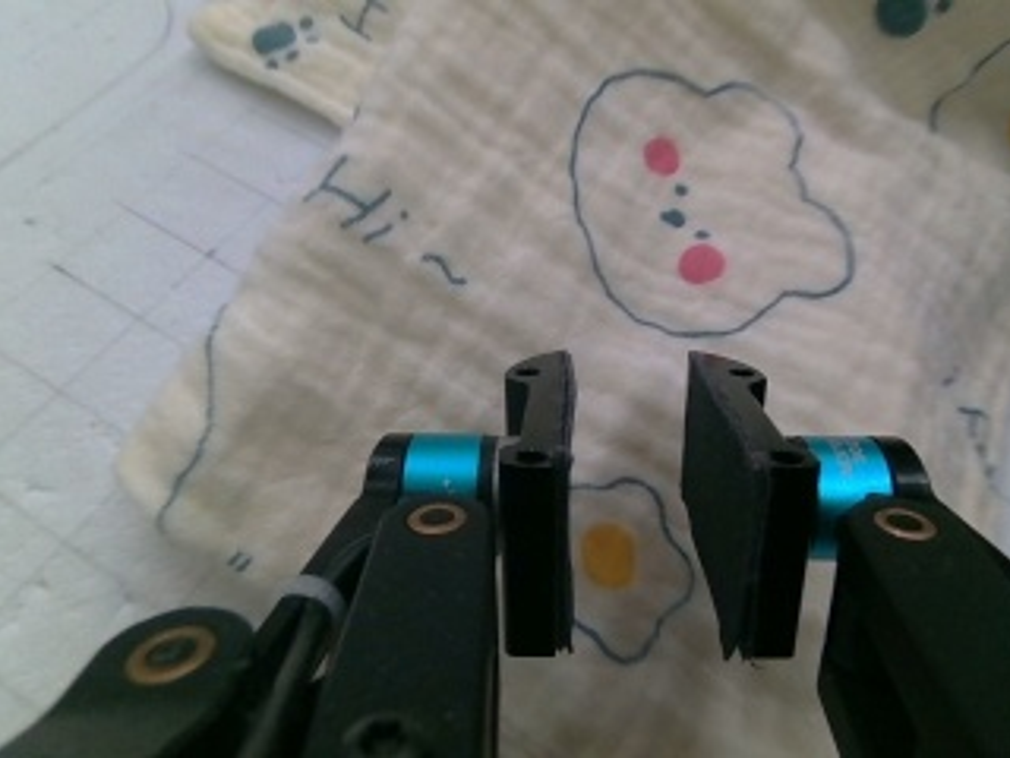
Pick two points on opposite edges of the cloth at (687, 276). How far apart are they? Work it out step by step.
True size ~ 15.1 cm
Edges: (363, 90), (998, 455)
Size in pixels = sqrt((998 - 363)**2 + (455 - 90)**2) = 732 px
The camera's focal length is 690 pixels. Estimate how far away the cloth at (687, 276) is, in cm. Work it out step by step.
Distance = focal length * true size / size in pixels = 690 * 15.1 / 732 = 14.2 cm
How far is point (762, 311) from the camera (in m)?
0.140
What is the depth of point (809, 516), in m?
0.073
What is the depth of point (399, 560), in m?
0.064
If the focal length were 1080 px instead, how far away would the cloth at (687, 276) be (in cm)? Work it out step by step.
Distance = focal length * true size / size in pixels = 1080 * 15.1 / 732 = 22.3 cm
